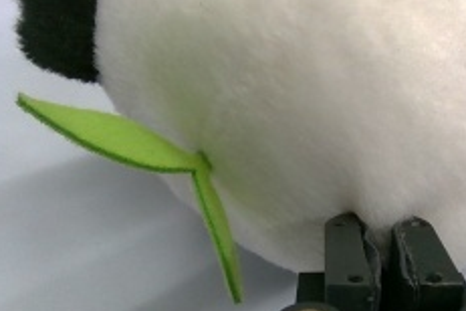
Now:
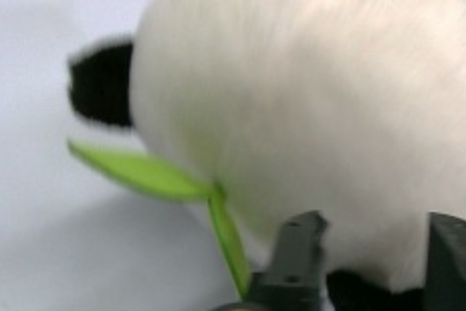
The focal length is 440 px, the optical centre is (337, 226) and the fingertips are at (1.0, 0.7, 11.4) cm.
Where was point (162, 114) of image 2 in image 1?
[137, 64]
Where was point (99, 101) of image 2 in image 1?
[57, 41]
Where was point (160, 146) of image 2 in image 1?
[133, 104]
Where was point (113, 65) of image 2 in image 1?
out of view
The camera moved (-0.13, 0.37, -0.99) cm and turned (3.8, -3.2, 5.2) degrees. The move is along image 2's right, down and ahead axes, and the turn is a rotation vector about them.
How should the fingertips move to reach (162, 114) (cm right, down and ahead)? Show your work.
Same point in image 1: (137, 64)
Lens distortion: small
Without the rotation = (137, 64) rotated by (-3.8, 3.2, -5.2) degrees = (158, 116)
Parallax in x = 158 - 162 = -4 px, too small to triangulate
Estimated depth ≈ 11.8 cm
Right of the camera = (x - centre x) * depth / focal length = (162 - 337) * 11.8 / 440 = -4.7 cm
Down from the camera = (y - centre y) * depth / focal length = (114 - 226) * 11.8 / 440 = -3.0 cm
From the fingertips = (right, down, depth) - fingertips = (-4.7, -3.0, 11.8) - (1.0, 0.7, 11.4) = (-5.7, -3.7, 0.4) cm
Between the fingers? no
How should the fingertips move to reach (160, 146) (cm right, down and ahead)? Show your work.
Same point in image 1: (133, 104)
Lens distortion: small
Without the rotation = (133, 104) rotated by (-3.8, 3.2, -5.2) degrees = (156, 154)
Parallax in y = 154 - 146 = 8 px, too small to triangulate
Estimated depth ≈ 12.3 cm
Right of the camera = (x - centre x) * depth / focal length = (160 - 337) * 12.3 / 440 = -4.9 cm
Down from the camera = (y - centre y) * depth / focal length = (146 - 226) * 12.3 / 440 = -2.2 cm
From the fingertips = (right, down, depth) - fingertips = (-4.9, -2.2, 12.3) - (1.0, 0.7, 11.4) = (-5.9, -2.9, 0.9) cm
Between the fingers? no
